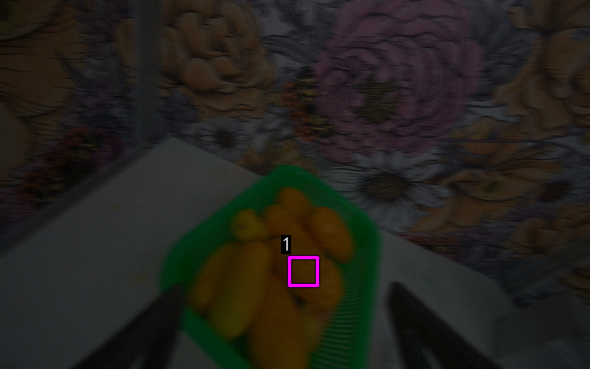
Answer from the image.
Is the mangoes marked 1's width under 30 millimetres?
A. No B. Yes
A
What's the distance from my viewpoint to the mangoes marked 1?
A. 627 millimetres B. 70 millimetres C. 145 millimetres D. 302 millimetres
D
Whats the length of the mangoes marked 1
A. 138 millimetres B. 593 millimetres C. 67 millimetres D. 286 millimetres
A
